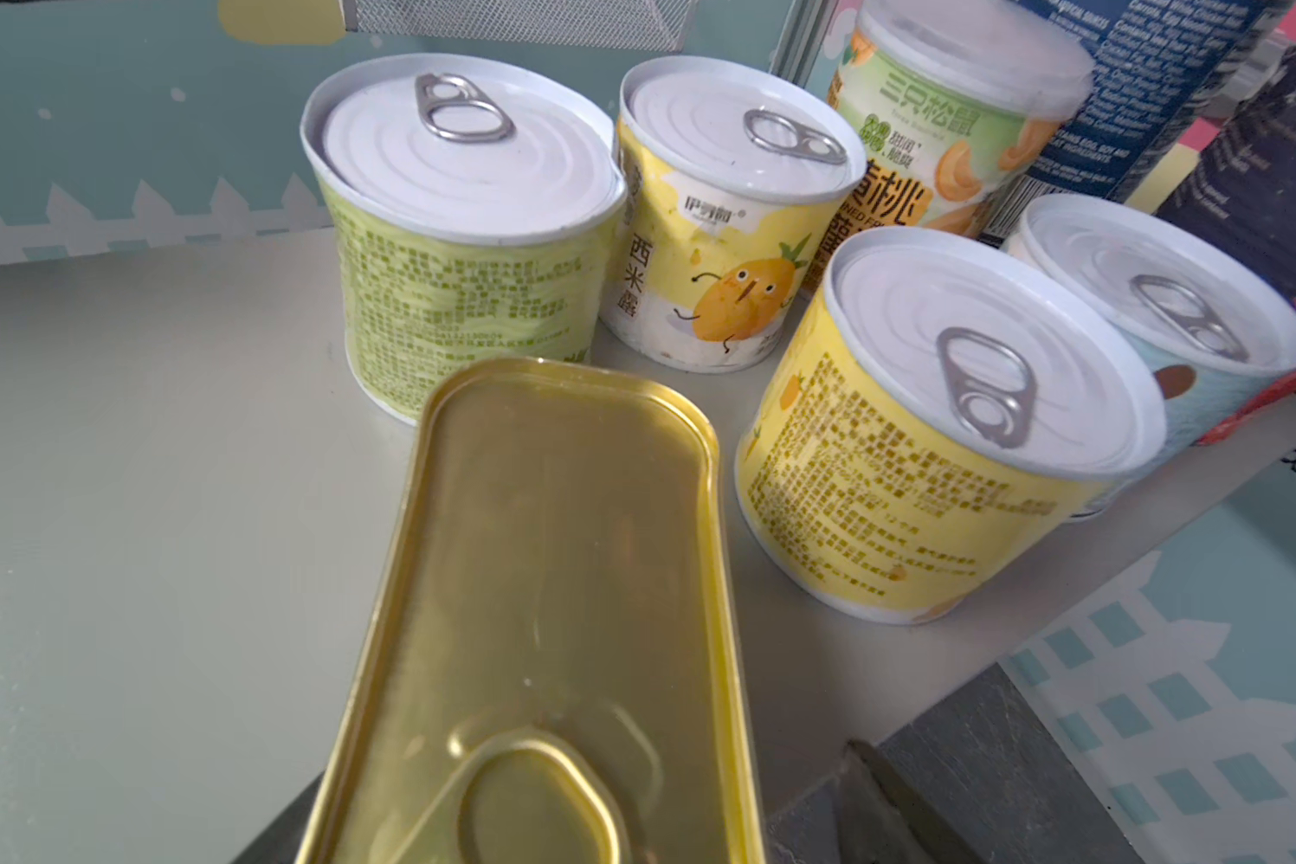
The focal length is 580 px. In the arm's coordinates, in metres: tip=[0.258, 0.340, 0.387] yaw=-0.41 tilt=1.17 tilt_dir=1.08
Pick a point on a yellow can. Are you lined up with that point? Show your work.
Yellow can: at (740, 156)
Spot straight below the gripper: (602, 785)
Error right in the picture ≈ 0.032 m
Error up in the picture ≈ 0.143 m
Picture right, in the arm's axes = (cos(yaw), sin(yaw)) = (cos(-0.41), sin(-0.41)) = (0.917, -0.399)
Picture up, in the arm's axes = (-sin(yaw), cos(yaw)) = (0.399, 0.917)
Move = error right × picture right + error up × picture up = 0.032 × (0.917, -0.399) + 0.143 × (0.399, 0.917) = (0.086, 0.118) m
New position = tip + move = (0.258, 0.340) + (0.086, 0.118) = (0.344, 0.458) m
Distance to move = √(0.086² + 0.118²) = 0.146 m
Lined up (within 0.02 m)? 0.146 ≥ 0.02, so no
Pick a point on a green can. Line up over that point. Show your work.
Green can: at (463, 163)
Spot straight below the gripper: (602, 785)
Error right in the picture ≈ -0.040 m
Error up in the picture ≈ 0.111 m
Picture right, in the arm's axes = (cos(yaw), sin(yaw)) = (cos(-0.41), sin(-0.41)) = (0.917, -0.399)
Picture up, in the arm's axes = (-sin(yaw), cos(yaw)) = (0.399, 0.917)
Move = error right × picture right + error up × picture up = -0.040 × (0.917, -0.399) + 0.111 × (0.399, 0.917) = (0.008, 0.118) m
New position = tip + move = (0.258, 0.340) + (0.008, 0.118) = (0.266, 0.458) m
Distance to move = √(0.008² + 0.118²) = 0.118 m
Lined up before moving (within 0.02 m)? 0.118 ≥ 0.02, so no
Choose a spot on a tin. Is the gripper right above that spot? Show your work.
Tin: at (960, 404)
Spot straight below the gripper: (602, 785)
Error right in the picture ≈ 0.065 m
Error up in the picture ≈ 0.059 m
Picture right, in the arm's axes = (cos(yaw), sin(yaw)) = (cos(-0.41), sin(-0.41)) = (0.917, -0.399)
Picture up, in the arm's axes = (-sin(yaw), cos(yaw)) = (0.399, 0.917)
Move = error right × picture right + error up × picture up = 0.065 × (0.917, -0.399) + 0.059 × (0.399, 0.917) = (0.083, 0.028) m
New position = tip + move = (0.258, 0.340) + (0.083, 0.028) = (0.341, 0.368) m
Distance to move = √(0.083² + 0.028²) = 0.088 m
Lined up (within 0.02 m)? 0.088 ≥ 0.02, so no
